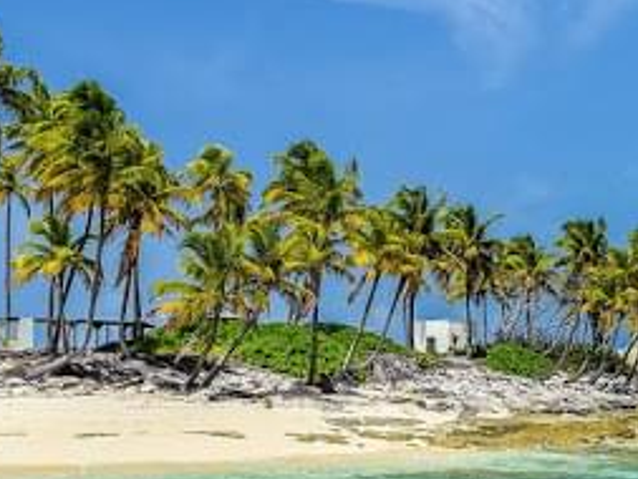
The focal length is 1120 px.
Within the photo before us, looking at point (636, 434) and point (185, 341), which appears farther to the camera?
point (185, 341)

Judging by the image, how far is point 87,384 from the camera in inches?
1735

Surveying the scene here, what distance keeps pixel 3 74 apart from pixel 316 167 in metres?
16.9

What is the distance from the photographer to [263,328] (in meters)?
67.0

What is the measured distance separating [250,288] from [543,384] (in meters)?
29.0

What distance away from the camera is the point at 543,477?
27677 mm

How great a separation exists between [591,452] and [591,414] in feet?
69.1

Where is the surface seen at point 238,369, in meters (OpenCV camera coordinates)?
(-4.03, 6.47, 55.58)

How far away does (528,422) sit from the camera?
4569 cm

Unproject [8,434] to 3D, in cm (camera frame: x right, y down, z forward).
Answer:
(-875, 551, 3127)

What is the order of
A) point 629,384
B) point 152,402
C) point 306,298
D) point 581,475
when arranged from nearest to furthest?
point 581,475, point 152,402, point 306,298, point 629,384

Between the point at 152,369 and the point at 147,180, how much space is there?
866cm

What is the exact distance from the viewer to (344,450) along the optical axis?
32.6 m

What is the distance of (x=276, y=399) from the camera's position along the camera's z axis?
4676 centimetres

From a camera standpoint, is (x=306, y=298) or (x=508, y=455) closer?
(x=508, y=455)

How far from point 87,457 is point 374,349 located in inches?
1568

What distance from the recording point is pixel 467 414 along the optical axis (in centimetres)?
4782

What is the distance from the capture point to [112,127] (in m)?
51.4

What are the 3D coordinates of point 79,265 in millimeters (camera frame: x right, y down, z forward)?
(-10656, 1181, 49391)

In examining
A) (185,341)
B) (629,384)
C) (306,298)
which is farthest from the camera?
(629,384)

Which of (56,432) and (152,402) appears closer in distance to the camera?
(56,432)

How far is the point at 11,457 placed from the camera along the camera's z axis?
28.2 metres

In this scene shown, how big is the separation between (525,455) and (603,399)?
31.8 m
